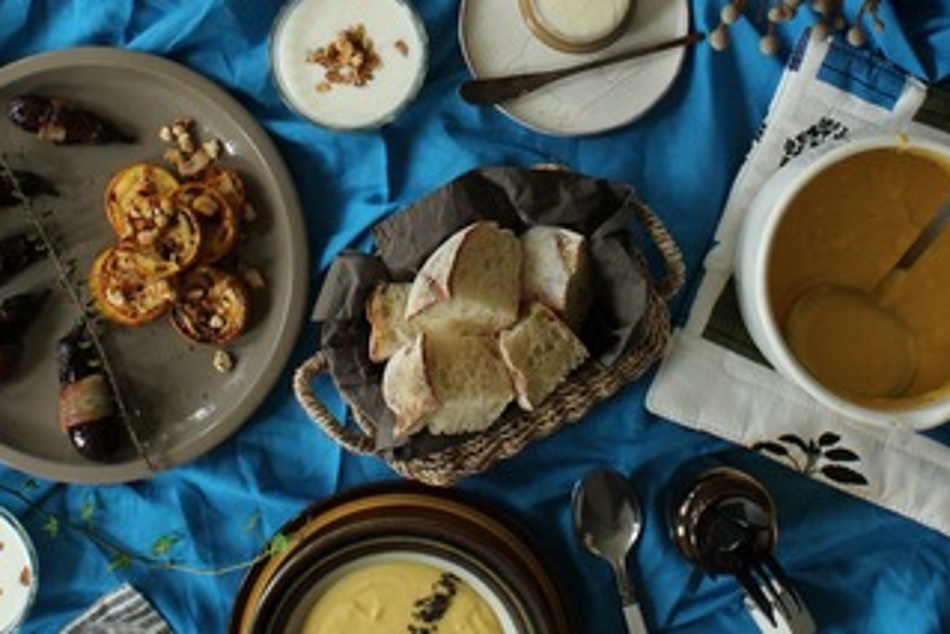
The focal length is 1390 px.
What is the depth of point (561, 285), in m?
1.009
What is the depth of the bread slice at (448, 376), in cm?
98.2
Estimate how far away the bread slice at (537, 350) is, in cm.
97.8
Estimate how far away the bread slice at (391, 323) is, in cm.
101.6
